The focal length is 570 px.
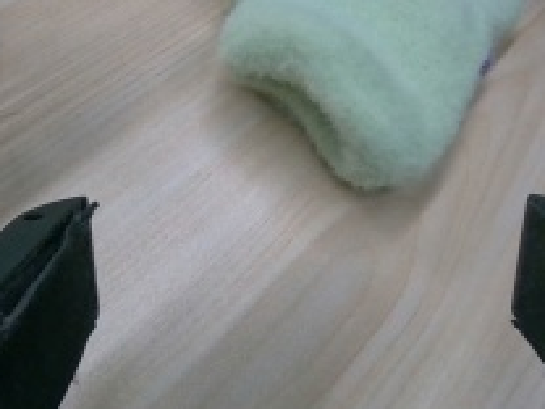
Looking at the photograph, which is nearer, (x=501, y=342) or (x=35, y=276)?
(x=35, y=276)

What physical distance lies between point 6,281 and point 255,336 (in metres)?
0.072

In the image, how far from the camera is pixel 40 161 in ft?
0.469

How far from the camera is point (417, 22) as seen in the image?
0.162m

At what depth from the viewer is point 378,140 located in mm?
139

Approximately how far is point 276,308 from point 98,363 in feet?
0.137

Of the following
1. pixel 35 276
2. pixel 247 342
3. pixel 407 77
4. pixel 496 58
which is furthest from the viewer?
pixel 496 58

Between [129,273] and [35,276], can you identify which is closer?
[35,276]

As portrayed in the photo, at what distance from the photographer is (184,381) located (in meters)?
0.124

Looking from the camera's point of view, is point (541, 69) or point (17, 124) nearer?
point (17, 124)

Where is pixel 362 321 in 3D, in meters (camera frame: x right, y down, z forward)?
(0.022, 0.028, 0.139)

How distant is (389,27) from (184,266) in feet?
0.285

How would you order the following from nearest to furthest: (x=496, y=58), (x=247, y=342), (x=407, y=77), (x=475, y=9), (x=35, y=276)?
(x=35, y=276), (x=247, y=342), (x=407, y=77), (x=475, y=9), (x=496, y=58)

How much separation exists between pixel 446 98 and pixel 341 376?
0.078m

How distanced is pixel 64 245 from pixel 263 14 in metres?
0.089

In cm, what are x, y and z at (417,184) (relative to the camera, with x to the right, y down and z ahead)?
(4.2, -0.6, 16.4)

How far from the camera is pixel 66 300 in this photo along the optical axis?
8.4 centimetres

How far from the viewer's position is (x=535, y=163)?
0.582 feet

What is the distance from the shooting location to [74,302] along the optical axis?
87 mm

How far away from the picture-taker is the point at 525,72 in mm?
199

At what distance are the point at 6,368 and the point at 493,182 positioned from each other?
14.5 centimetres

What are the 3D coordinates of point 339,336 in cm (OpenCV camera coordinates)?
(1.6, 3.1, 13.6)

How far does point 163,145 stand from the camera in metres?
0.153
